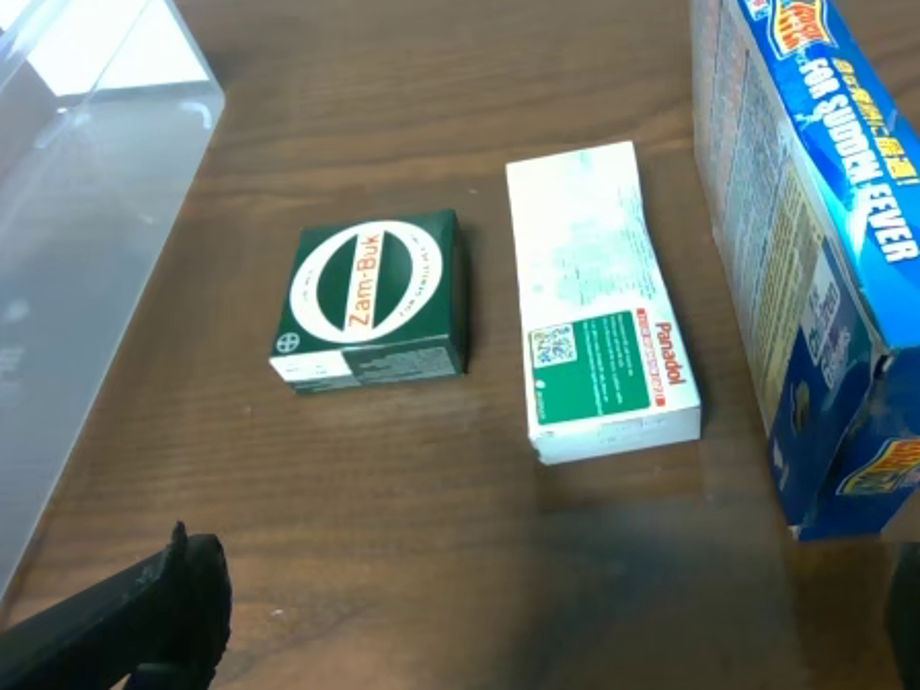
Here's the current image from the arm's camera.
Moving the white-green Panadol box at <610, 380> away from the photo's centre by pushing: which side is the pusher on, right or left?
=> Left
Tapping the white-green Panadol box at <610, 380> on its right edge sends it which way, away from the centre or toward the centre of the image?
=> Toward the centre
